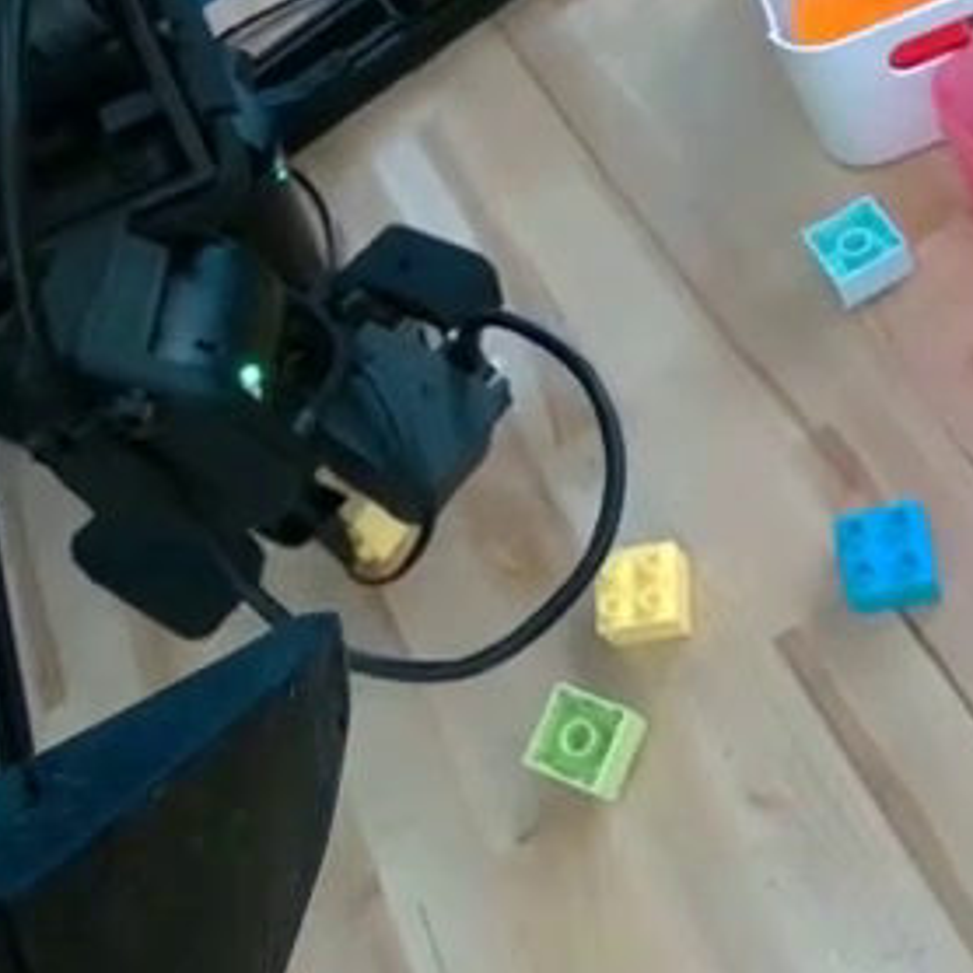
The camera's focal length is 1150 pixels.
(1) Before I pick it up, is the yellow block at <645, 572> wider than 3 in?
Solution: No
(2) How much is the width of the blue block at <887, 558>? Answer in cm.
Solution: That'd be about 3.2 cm.
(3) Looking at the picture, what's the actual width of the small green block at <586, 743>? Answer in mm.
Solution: 37 mm, roughly.
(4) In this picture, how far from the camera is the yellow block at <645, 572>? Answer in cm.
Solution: Estimated at 43.5 cm.
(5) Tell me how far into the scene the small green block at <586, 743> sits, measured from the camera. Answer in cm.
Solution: It's 42.0 cm away.
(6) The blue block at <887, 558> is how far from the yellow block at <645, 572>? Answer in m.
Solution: Roughly 0.091 m.
